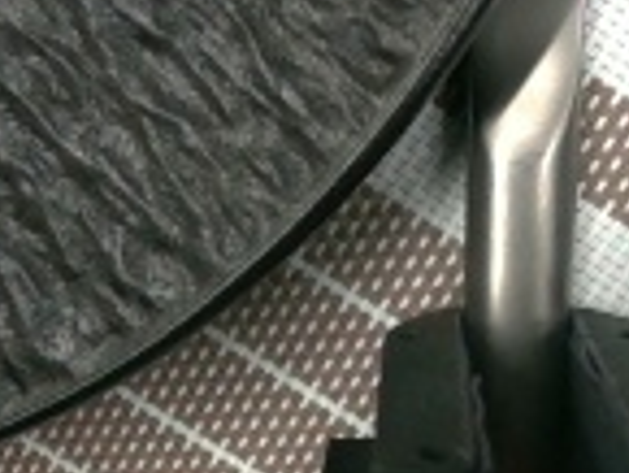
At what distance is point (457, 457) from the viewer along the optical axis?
0.067 m

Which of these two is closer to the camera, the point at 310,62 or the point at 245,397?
the point at 310,62

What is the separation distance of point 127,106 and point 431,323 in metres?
0.035

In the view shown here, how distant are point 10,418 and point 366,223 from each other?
1.62 inches

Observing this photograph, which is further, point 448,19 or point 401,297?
point 401,297

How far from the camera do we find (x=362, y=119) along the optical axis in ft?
0.271

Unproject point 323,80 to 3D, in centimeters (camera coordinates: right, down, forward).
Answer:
(0.1, -1.4, 8.5)

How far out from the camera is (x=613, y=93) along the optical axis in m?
0.096

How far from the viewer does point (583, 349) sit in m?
0.080

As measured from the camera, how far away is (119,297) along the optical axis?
0.091 metres

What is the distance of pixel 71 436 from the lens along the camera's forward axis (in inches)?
4.59

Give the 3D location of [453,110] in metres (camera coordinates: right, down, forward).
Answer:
(0.014, -0.012, 0.092)

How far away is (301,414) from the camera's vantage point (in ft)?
0.359

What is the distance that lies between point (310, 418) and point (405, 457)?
0.041 m

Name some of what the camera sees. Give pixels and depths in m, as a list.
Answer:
- silver utensil [518,236]: 0.082 m

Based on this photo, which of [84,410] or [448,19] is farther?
[84,410]

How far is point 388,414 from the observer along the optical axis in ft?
0.245

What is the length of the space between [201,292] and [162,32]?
0.025 meters
